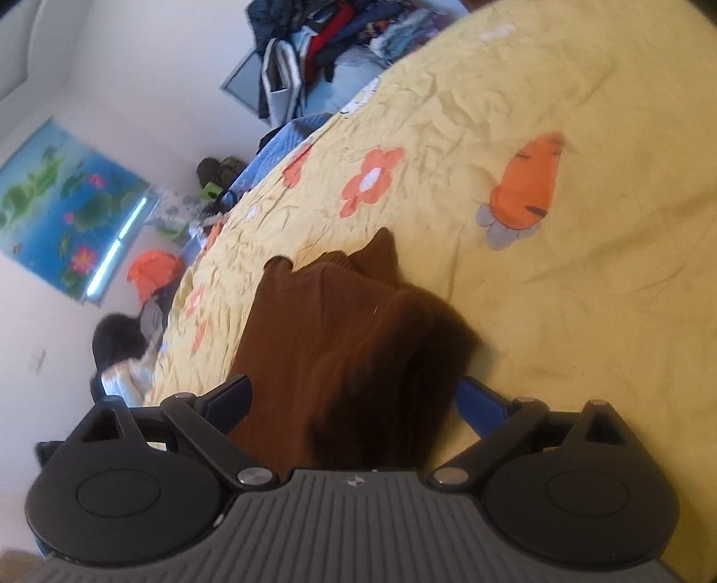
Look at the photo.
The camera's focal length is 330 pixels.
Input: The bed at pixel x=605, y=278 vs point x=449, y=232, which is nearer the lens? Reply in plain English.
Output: Out of the bed at pixel x=605, y=278 and point x=449, y=232, closest to the camera is the bed at pixel x=605, y=278.
